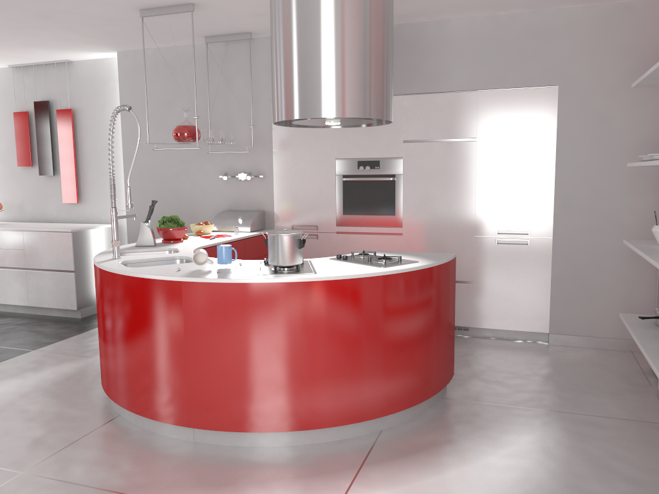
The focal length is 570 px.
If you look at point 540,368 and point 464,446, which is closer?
point 464,446

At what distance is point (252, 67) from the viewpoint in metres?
5.15

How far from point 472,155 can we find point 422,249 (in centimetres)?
87

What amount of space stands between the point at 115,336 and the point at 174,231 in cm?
123

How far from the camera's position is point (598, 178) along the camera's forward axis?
14.2ft

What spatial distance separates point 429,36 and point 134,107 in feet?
9.60

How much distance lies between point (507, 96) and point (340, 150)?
4.71ft

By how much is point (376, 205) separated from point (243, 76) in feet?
5.60

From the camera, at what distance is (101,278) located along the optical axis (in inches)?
129

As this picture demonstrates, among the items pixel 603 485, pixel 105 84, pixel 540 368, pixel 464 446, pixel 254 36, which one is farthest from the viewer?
pixel 105 84

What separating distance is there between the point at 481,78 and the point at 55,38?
3.72 meters

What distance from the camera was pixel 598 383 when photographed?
3739mm

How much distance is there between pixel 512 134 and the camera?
450cm

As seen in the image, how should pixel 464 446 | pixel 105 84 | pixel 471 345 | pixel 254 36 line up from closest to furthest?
1. pixel 464 446
2. pixel 471 345
3. pixel 254 36
4. pixel 105 84

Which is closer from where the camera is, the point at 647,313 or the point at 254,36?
the point at 647,313

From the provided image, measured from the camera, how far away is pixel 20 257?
18.7ft

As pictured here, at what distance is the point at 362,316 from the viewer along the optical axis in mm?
2911

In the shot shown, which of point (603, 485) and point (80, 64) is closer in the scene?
point (603, 485)

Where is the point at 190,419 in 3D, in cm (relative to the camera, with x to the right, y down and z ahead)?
(-71, 89, 293)

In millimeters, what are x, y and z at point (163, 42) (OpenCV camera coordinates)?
(-1533, -1883, 5260)

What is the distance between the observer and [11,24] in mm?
4582

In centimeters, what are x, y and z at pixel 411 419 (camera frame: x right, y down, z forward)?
(46, 98, 322)

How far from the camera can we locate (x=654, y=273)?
430 centimetres
